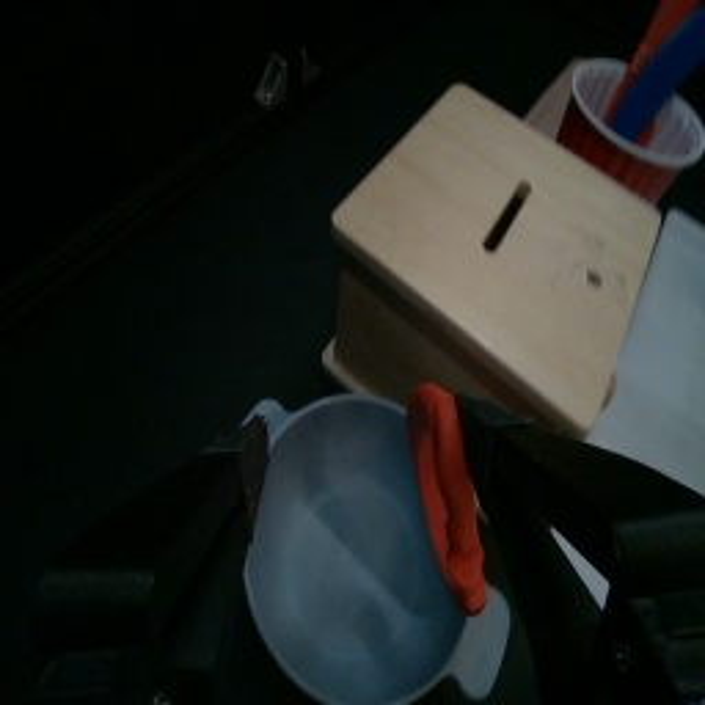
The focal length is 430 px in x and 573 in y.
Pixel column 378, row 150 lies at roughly 41.0 cm from the camera.
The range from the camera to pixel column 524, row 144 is 28.0 cm.
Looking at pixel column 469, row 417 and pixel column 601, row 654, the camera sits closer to pixel column 601, row 654.
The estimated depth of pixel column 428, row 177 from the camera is 25.5 cm.
